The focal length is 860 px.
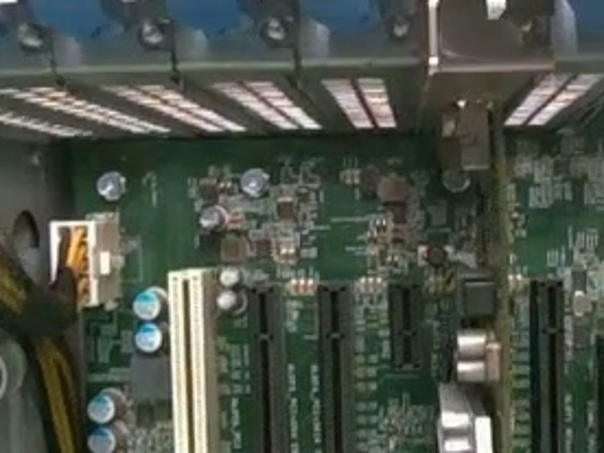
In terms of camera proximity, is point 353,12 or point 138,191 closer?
point 353,12

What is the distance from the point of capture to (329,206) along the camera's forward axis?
25.5 cm

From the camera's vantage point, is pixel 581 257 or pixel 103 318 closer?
pixel 581 257

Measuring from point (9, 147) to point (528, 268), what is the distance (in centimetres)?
14.6

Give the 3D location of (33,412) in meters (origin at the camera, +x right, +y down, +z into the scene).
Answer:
(-0.072, 0.051, 0.248)

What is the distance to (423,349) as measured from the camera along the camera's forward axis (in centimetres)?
25.0

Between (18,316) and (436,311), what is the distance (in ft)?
0.370

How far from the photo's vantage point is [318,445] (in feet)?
0.834

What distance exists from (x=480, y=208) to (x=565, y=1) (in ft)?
0.372

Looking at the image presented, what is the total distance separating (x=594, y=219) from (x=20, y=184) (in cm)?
16.0

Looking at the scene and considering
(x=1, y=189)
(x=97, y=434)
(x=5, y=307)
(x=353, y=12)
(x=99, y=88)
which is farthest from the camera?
(x=97, y=434)

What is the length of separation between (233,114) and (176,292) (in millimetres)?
62

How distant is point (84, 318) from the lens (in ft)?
0.868

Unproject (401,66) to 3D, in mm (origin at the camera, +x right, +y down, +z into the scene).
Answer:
(17, -27, 145)

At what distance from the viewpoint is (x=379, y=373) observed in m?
0.252

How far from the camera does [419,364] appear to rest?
24.8cm

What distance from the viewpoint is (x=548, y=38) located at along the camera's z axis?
139mm

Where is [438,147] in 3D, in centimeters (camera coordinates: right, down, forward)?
(3.9, -2.2, 24.0)

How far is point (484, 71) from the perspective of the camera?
0.461 feet

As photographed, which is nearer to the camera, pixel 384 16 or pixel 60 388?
pixel 384 16

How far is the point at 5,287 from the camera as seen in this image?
19.6cm

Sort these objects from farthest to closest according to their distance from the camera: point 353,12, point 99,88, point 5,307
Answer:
1. point 5,307
2. point 99,88
3. point 353,12
